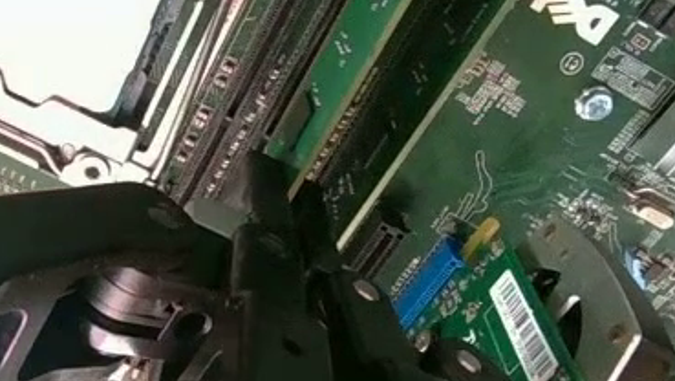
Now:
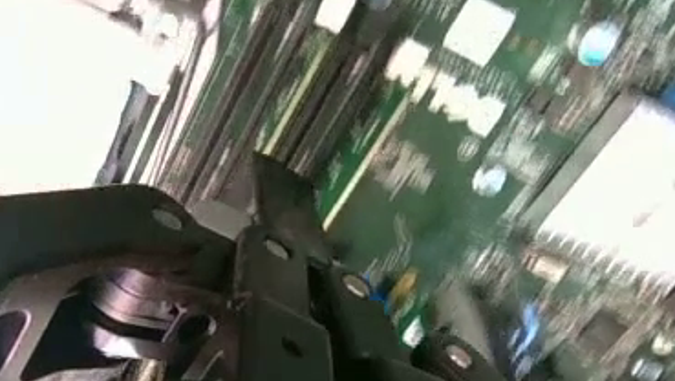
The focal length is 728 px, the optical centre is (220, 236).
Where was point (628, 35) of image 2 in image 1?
out of view
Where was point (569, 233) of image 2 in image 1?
out of view
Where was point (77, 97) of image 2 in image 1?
out of view
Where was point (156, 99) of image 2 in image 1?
out of view
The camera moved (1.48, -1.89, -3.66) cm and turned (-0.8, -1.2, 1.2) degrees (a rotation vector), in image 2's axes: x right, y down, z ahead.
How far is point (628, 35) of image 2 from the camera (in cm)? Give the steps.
In image 1: out of view, so can't triangulate
Depth by eye: about 17.9 cm
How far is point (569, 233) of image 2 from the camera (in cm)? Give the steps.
In image 1: out of view, so can't triangulate
Depth by eye: about 19.9 cm
